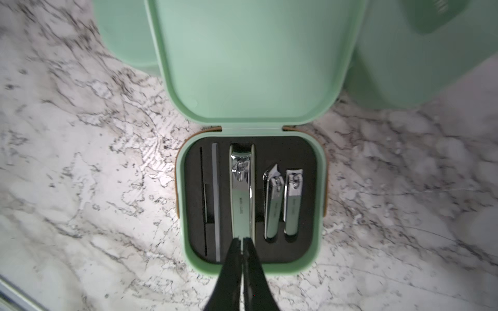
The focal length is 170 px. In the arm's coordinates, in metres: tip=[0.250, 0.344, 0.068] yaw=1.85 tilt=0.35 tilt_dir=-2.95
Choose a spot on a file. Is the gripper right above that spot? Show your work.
File: at (215, 201)
Spot straight below the gripper: (242, 214)
Offset right in the picture ≈ -0.020 m
Offset up in the picture ≈ 0.009 m
Picture right, in the arm's axes = (cos(yaw), sin(yaw)) = (cos(1.85), sin(1.85)) = (-0.276, 0.961)
Picture up, in the arm's axes = (-sin(yaw), cos(yaw)) = (-0.961, -0.276)
Move = offset right · picture right + offset up · picture up = -0.020 · (-0.276, 0.961) + 0.009 · (-0.961, -0.276) = (-0.003, -0.022) m
Target = tip + move = (0.250, 0.344) + (-0.003, -0.022) = (0.247, 0.322) m
Length of the move = √((-0.003)² + (-0.022)²) = 0.022 m
Lined up (within 0.02 m)? 0.022 ≥ 0.02, so no
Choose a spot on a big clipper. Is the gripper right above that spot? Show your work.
Big clipper: at (241, 193)
Spot straight below the gripper: (242, 214)
Offset right in the picture ≈ -0.001 m
Offset up in the picture ≈ 0.016 m
Picture right, in the arm's axes = (cos(yaw), sin(yaw)) = (cos(1.85), sin(1.85)) = (-0.276, 0.961)
Picture up, in the arm's axes = (-sin(yaw), cos(yaw)) = (-0.961, -0.276)
Move = offset right · picture right + offset up · picture up = -0.001 · (-0.276, 0.961) + 0.016 · (-0.961, -0.276) = (-0.015, -0.005) m
Target = tip + move = (0.250, 0.344) + (-0.015, -0.005) = (0.235, 0.339) m
Length of the move = √((-0.015)² + (-0.005)²) = 0.016 m
Lined up (within 0.02 m)? 0.016 < 0.02, so yes
